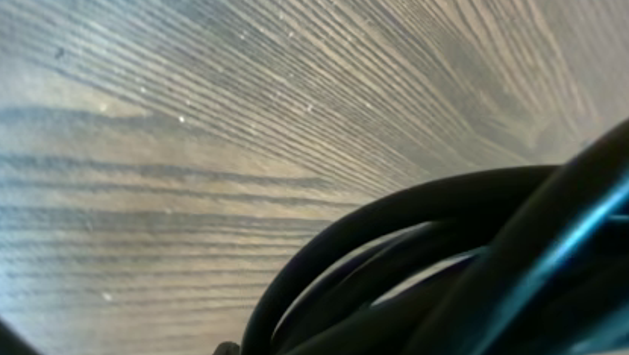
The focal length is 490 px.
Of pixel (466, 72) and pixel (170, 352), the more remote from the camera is pixel (466, 72).
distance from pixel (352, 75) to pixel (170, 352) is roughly 7 in
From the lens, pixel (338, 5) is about 9 in away.
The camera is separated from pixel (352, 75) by 10 in.
